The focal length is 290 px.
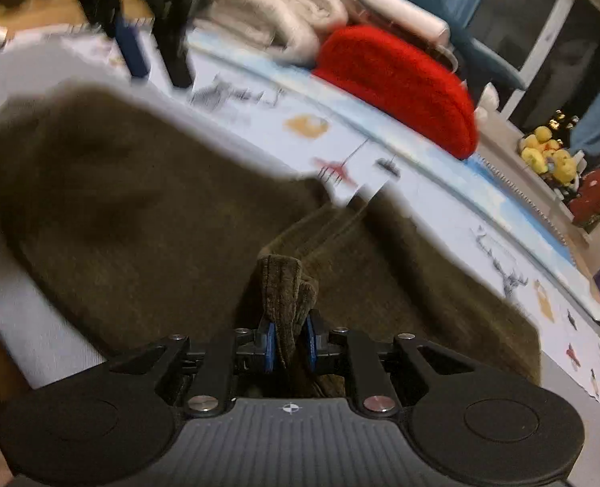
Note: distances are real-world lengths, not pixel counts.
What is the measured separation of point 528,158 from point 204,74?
4.600 ft

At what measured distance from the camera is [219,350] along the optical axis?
0.08 m

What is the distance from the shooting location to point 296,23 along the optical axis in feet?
2.48

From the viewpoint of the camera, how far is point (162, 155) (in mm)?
232

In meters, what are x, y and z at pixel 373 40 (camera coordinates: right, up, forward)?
(0.218, 0.587, 0.707)

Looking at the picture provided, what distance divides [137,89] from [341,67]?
0.66 meters

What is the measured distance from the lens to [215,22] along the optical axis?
848 mm

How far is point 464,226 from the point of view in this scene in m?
0.49

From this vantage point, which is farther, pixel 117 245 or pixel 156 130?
pixel 156 130

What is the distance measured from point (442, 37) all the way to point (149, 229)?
1026 mm

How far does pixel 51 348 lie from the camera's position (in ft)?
0.39

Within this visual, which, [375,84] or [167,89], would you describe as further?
[375,84]

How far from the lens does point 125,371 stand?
65mm

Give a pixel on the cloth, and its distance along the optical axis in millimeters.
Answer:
(134, 198), 198 millimeters

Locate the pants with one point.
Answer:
(283, 293)

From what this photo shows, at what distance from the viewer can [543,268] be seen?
23.64 inches

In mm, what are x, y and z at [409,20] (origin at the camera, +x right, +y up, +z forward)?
(357, 714, 715)

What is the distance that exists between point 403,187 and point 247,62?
53.4cm

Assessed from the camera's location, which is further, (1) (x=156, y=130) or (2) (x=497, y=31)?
(2) (x=497, y=31)
